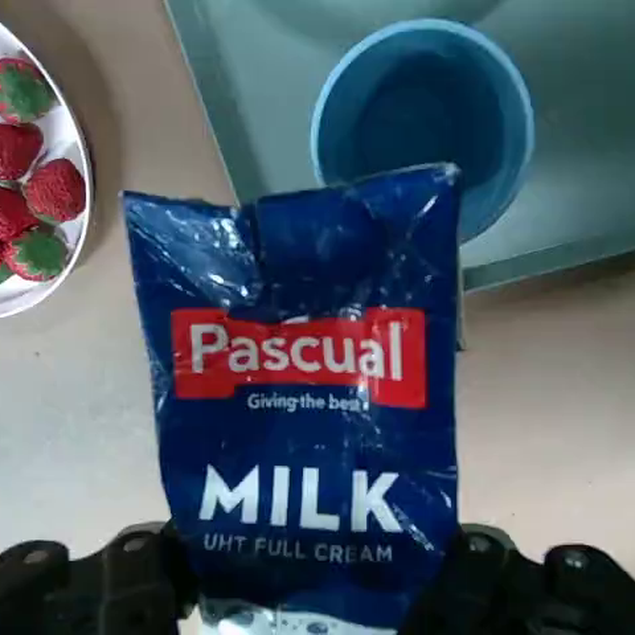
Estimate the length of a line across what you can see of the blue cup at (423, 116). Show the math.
True span ≈ 7.6 cm
Edges: (329, 75), (528, 162)
Apparent span = √((528 − 329)² + (162 − 75)²) = 217 px
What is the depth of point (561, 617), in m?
0.093
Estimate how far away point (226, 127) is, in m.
0.283
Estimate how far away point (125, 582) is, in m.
0.088
